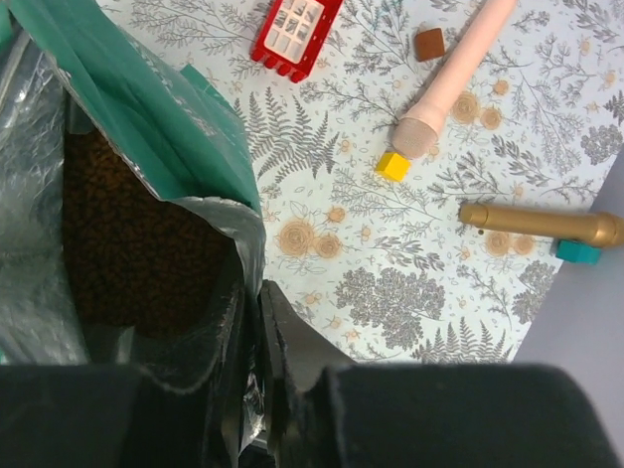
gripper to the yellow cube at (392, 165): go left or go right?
right
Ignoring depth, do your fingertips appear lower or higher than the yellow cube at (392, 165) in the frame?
lower
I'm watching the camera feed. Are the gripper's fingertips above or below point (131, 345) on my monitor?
above
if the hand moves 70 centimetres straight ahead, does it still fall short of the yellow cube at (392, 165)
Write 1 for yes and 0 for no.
0
